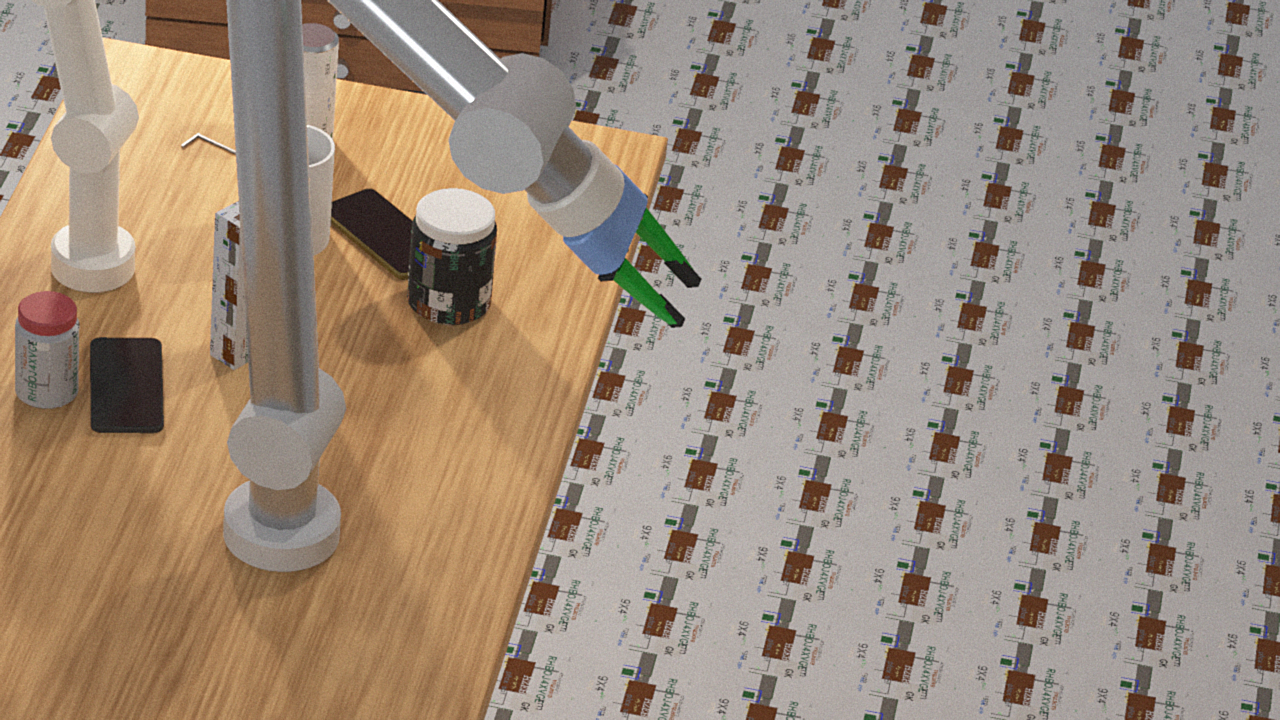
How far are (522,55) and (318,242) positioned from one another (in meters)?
0.836

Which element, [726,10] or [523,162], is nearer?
[523,162]

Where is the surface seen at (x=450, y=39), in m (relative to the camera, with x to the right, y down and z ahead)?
(-0.156, -0.265, 3.640)

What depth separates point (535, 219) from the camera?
454.8 centimetres

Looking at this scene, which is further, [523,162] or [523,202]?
[523,202]

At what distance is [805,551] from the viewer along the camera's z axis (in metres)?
5.615

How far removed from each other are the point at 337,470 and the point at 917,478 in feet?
5.561

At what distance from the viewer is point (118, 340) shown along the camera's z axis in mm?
4309

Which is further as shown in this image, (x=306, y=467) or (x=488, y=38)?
(x=488, y=38)

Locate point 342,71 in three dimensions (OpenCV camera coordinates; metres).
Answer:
(-0.426, -0.413, 6.311)

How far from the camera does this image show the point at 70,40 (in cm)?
422.6

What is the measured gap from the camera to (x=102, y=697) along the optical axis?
153.80 inches

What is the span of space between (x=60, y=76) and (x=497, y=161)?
781 millimetres

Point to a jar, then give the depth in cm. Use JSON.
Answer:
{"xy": [47, 350], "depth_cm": 417.7}

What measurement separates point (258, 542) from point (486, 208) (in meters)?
0.487

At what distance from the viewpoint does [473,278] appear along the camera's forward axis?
4355 mm

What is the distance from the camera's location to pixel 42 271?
14.442 feet

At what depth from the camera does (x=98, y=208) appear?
4337 mm
